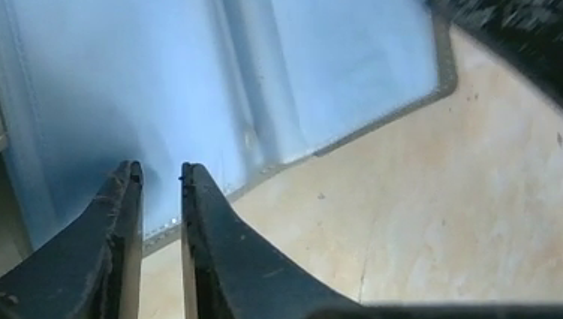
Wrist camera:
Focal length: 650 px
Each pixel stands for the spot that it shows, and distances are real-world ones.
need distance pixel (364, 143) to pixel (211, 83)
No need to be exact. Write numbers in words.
Eight centimetres.

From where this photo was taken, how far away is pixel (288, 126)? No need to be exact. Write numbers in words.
Eighteen centimetres.

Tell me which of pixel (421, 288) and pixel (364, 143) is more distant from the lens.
Pixel (421, 288).

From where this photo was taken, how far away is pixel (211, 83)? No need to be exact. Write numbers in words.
Sixteen centimetres.

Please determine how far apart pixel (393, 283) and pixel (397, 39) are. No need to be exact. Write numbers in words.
Nine centimetres.

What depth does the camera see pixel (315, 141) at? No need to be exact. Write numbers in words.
Eighteen centimetres.

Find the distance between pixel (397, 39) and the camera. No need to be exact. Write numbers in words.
Nineteen centimetres.

